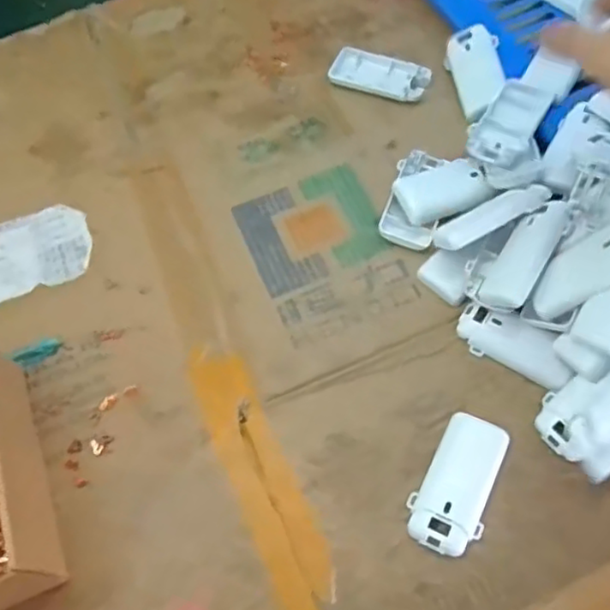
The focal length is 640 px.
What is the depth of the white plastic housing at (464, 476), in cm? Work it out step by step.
Opposite edges: (492, 423), (429, 549)
Real size ≈ 9.7 cm
Apparent size = √((492 − 429)² + (549 − 423)²) = 141 px
Depth = focal length × real size / apparent size = 640 × 9.7 / 141 = 44.0 cm
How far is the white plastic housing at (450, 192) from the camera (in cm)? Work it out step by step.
Opposite edges: (400, 206), (485, 178)
Real size ≈ 7.5 cm
Apparent size = √((485 − 400)² + (206 − 178)²) = 89 px
Depth = focal length × real size / apparent size = 640 × 7.5 / 89 = 53.9 cm
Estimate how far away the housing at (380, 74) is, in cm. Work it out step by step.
Opposite edges: (331, 63), (426, 87)
Real size ≈ 9.7 cm
Apparent size = √((426 − 331)² + (87 − 63)²) = 98 px
Depth = focal length × real size / apparent size = 640 × 9.7 / 98 = 63.3 cm
